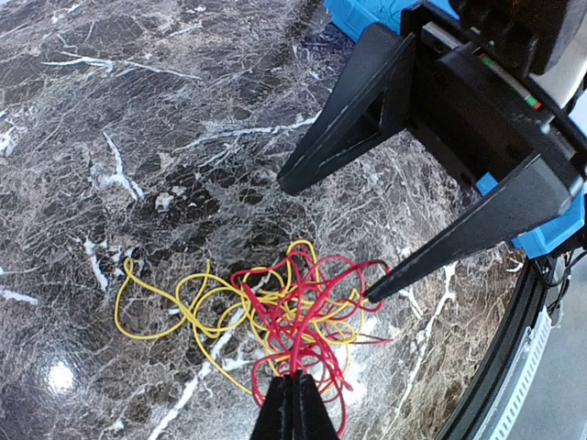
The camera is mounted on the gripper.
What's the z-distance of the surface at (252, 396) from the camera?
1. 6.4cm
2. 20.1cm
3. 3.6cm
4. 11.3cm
2.
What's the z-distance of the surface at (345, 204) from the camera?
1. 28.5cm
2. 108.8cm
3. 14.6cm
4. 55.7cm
1.
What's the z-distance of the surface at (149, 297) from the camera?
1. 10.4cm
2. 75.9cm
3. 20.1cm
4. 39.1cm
3.
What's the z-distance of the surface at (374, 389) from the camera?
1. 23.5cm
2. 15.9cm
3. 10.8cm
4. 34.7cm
1.
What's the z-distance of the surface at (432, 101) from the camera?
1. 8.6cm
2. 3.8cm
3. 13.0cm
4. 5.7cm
3.
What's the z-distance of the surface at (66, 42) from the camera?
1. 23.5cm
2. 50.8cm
1.
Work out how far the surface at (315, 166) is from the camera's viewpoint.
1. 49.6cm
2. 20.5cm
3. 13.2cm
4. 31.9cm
3.
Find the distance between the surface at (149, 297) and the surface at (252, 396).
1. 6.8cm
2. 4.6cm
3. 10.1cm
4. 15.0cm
3.
